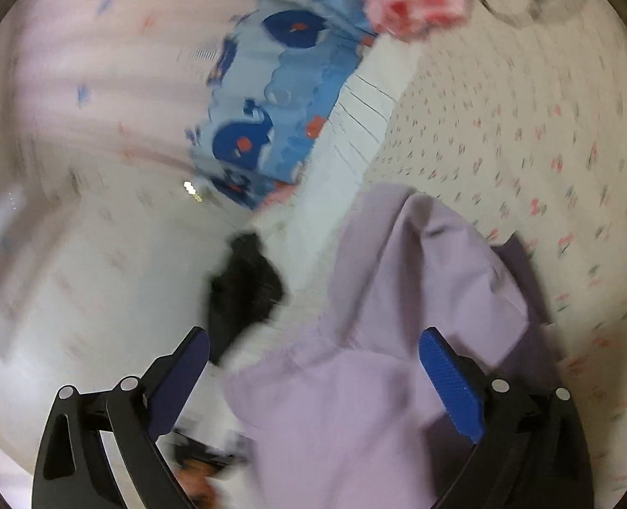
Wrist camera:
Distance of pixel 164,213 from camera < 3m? Yes
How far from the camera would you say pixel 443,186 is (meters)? Approximately 0.301m
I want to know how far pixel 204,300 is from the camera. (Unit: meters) Approximately 1.002m
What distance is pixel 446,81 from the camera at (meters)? Approximately 0.321m
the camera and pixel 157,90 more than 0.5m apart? Yes
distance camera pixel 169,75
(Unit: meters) Approximately 0.745m
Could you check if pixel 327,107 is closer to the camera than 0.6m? No
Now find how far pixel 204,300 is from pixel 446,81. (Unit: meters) Approximately 1.067m
